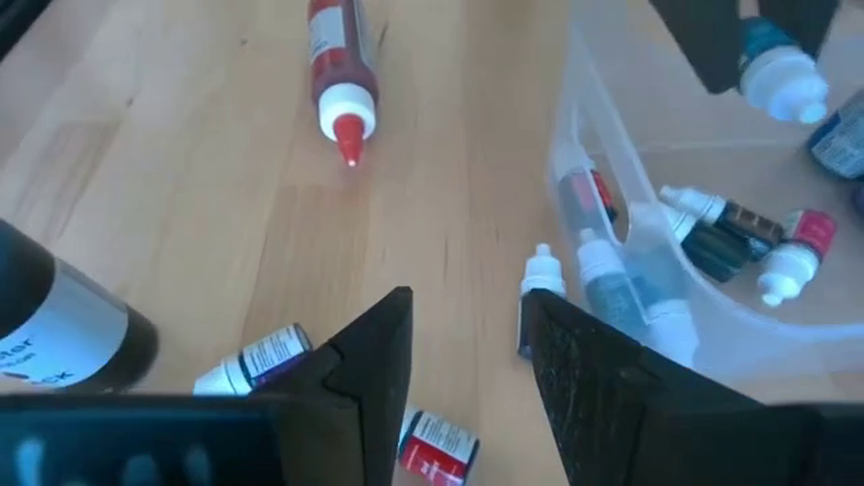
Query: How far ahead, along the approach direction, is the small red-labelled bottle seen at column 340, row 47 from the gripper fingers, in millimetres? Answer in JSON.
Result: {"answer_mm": 147}
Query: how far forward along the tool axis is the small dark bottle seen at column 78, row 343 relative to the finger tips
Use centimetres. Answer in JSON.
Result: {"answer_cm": 1.8}
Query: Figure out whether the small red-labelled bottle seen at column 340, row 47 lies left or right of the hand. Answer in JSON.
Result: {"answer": "left"}
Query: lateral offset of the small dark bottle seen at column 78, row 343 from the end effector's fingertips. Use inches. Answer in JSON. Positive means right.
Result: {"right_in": -4.7}
